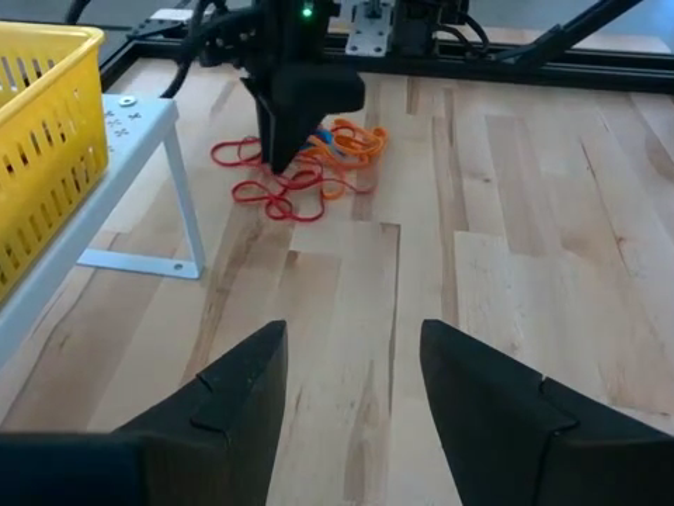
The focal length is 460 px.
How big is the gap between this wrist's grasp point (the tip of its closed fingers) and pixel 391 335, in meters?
0.207

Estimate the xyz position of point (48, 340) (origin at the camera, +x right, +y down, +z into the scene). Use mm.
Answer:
(-197, 60, 297)

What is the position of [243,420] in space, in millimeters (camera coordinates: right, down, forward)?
(-13, 24, 64)

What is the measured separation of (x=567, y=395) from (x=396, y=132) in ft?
1.453

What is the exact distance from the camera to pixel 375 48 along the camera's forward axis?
0.581 meters

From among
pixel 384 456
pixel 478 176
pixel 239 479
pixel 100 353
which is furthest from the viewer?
pixel 478 176

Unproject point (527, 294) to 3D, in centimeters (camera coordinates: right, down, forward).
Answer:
(13.9, 3.1, 34.0)

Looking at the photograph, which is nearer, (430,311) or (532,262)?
(430,311)

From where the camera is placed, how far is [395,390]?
28.3 cm

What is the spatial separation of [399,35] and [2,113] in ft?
1.701

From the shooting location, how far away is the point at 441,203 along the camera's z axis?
1.341 ft

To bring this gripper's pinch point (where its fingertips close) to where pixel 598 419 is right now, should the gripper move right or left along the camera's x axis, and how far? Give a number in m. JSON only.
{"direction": "right", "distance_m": 0.031}

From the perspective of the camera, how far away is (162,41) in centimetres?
60.1

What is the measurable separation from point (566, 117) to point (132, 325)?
1.614 feet

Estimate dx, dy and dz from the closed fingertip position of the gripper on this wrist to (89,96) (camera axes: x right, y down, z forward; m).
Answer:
(-0.101, -0.081, 0.062)

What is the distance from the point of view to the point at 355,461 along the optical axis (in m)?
0.253

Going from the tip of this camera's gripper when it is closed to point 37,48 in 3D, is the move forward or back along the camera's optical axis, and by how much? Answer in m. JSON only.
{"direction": "forward", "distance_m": 0.064}

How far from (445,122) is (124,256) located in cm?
35.4

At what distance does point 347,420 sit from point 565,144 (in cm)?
37.6

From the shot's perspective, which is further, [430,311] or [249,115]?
[249,115]

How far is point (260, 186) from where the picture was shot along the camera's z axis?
0.417 m

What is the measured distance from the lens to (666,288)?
34.8 centimetres

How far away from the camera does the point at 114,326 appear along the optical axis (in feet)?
1.008

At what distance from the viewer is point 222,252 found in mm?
360

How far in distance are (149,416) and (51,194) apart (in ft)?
0.446

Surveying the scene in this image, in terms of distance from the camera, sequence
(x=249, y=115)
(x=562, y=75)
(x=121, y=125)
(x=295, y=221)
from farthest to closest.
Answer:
(x=562, y=75) → (x=249, y=115) → (x=295, y=221) → (x=121, y=125)

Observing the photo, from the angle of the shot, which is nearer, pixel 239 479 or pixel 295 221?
pixel 239 479
